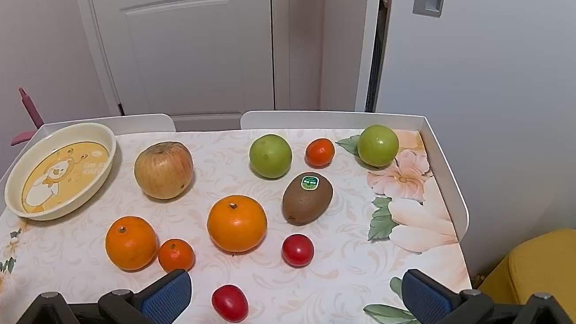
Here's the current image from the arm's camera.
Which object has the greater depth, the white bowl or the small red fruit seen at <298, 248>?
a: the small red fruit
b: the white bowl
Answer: b
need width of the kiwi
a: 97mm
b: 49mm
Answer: b
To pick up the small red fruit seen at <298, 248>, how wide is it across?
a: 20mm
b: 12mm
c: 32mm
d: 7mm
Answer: c
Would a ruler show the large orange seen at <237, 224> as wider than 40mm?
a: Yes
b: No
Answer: a
